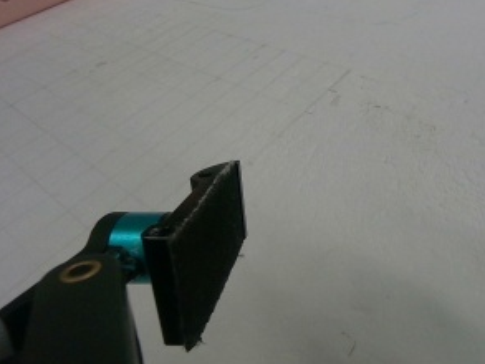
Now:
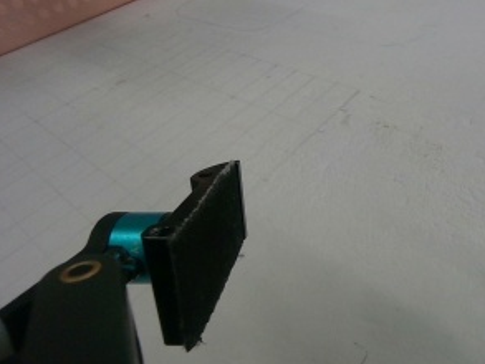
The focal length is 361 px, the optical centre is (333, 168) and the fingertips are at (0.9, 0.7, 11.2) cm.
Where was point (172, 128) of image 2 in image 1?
[154, 111]
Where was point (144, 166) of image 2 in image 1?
[124, 151]
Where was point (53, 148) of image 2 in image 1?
[29, 133]
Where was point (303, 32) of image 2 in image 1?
[293, 11]
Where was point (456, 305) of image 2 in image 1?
[449, 291]
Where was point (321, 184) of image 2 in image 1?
[309, 167]
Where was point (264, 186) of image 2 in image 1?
[248, 170]
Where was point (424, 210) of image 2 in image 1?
[416, 193]
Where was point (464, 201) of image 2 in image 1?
[458, 183]
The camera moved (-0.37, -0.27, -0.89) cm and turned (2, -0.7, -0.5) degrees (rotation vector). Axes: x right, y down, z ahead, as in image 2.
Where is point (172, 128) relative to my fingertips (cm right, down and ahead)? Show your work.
In image 1: (154, 111)
Lens distortion: small, but the shift is too small to rely on once the turn is undone
Estimated depth: about 24.0 cm
Right of the camera = (x - centre x) * depth / focal length = (172 - 333) * 24.0 / 361 = -10.7 cm
Down from the camera = (y - centre y) * depth / focal length = (128 - 168) * 24.0 / 361 = -2.7 cm
From the fingertips = (right, down, depth) - fingertips = (-10.7, -2.7, 24.0) - (0.9, 0.7, 11.2) = (-11.6, -3.4, 12.8) cm
Is that point where the fingertips would close? no
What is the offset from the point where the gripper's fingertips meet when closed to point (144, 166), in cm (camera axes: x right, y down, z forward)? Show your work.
In image 1: (124, 151)
Lens distortion: small
Without the rotation = (124, 151) rotated by (-2, 0.7, 0.5) degrees = (130, 162)
Disparity in x = 130 - 144 = -14 px
Pixels from centre = 130 - 333 = -203 px
Depth = (focal length * move right - pixels from centre * move ahead) / disparity = (361 * (-0.37) - (-203) * (-0.89)) / (-14) = (-133.57 - 180.67) / (-14) = -314.24 / (-14) = 22.4 cm
Right of the camera = (x - centre x) * depth / focal length = (144 - 333) * 22.4 / 361 = -11.7 cm
Down from the camera = (y - centre y) * depth / focal length = (166 - 168) * 22.4 / 361 = -0.1 cm
From the fingertips = (right, down, depth) - fingertips = (-11.7, -0.1, 22.4) - (0.9, 0.7, 11.2) = (-12.6, -0.8, 11.2) cm
Is that point where the fingertips would close? no
